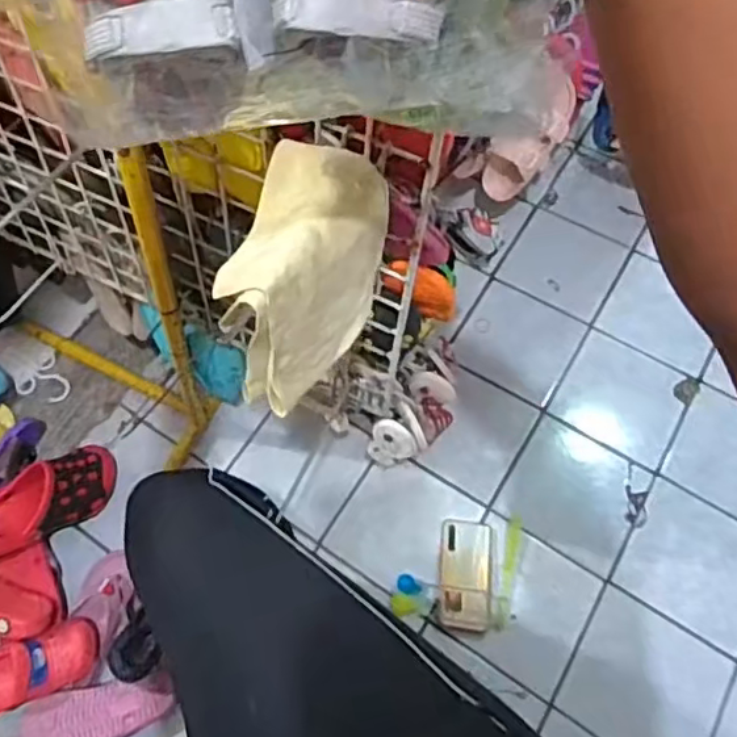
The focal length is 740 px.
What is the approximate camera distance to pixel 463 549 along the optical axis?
118.1 cm

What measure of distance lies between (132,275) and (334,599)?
54.6 centimetres

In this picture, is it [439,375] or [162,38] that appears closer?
[162,38]

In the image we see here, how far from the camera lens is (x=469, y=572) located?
116.8 centimetres

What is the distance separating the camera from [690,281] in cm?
33.9

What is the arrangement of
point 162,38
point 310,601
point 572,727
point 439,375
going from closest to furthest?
point 162,38 < point 310,601 < point 439,375 < point 572,727

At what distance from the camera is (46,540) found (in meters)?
1.133

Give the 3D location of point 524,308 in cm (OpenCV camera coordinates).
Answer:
(28.9, -11.7, 139.6)

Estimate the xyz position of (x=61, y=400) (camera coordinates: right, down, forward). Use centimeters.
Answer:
(-52.8, 5.3, 124.1)

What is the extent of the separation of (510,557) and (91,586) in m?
0.633

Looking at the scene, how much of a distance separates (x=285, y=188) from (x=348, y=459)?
748 mm

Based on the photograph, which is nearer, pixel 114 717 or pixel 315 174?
pixel 315 174

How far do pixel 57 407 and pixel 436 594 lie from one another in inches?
27.20

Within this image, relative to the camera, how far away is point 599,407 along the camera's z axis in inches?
52.36

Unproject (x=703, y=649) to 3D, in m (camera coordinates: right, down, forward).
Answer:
(0.472, 0.392, 1.139)

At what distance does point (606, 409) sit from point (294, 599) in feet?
2.807

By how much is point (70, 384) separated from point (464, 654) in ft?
2.498

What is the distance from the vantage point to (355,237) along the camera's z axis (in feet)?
1.778

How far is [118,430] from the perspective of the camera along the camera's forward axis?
1246mm

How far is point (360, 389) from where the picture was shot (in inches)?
36.41

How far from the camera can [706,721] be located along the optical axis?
1.105 meters

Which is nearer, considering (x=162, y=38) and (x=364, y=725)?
(x=162, y=38)

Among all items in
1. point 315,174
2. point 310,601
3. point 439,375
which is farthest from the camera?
point 439,375
